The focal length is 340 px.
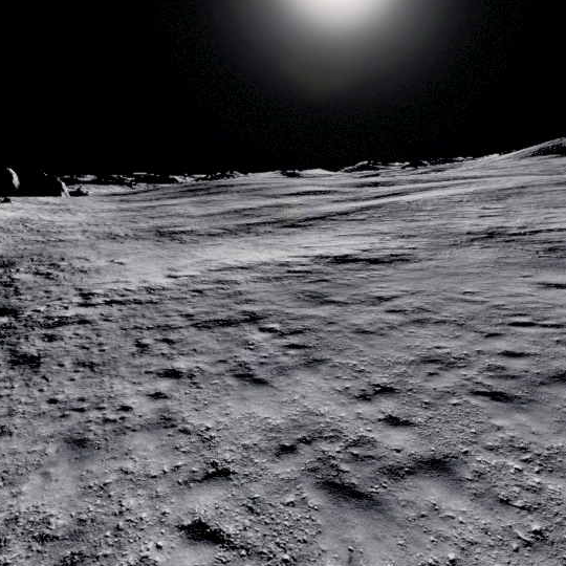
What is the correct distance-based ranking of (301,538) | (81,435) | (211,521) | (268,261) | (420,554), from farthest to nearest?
(268,261)
(81,435)
(211,521)
(301,538)
(420,554)

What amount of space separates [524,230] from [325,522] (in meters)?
21.2

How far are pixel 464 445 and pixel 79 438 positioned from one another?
26.4 ft

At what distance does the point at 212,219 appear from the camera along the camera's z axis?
44608 millimetres

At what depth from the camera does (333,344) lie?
10.4m

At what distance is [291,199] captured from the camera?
59676mm

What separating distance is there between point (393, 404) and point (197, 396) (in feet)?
15.6

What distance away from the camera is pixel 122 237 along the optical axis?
3547 cm

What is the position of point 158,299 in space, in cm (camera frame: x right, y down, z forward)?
(-618, 79, 1664)

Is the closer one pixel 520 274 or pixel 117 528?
pixel 117 528

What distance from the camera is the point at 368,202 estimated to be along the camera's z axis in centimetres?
4469

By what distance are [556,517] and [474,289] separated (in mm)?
9380

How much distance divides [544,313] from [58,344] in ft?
55.1

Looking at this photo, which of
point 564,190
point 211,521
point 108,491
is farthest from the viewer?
point 564,190

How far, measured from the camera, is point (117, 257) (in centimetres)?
2767

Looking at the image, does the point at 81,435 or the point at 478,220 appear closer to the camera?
the point at 81,435

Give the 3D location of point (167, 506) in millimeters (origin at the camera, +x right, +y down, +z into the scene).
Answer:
(-1962, 3778, 5759)

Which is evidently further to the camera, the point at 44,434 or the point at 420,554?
the point at 44,434

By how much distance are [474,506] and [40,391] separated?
35.5 ft

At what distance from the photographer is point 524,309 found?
10914mm

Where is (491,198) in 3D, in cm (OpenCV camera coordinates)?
(1996, -814, 3218)

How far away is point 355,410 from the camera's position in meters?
7.48

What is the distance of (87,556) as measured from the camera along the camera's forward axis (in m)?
5.12
